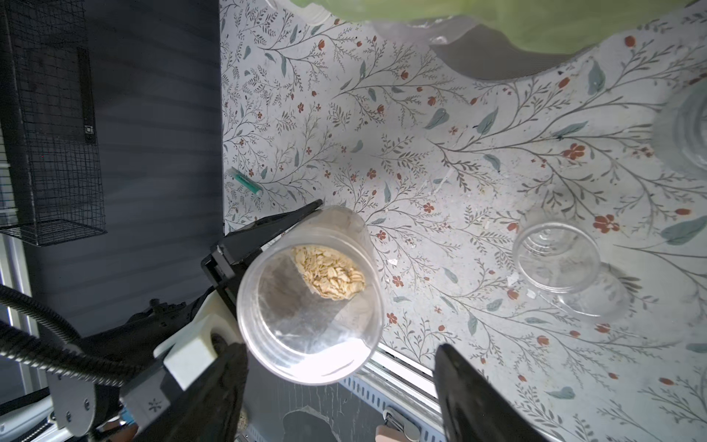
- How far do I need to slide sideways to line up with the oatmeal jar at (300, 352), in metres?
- 0.020m to the left
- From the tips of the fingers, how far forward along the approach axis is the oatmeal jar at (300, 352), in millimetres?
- 15mm
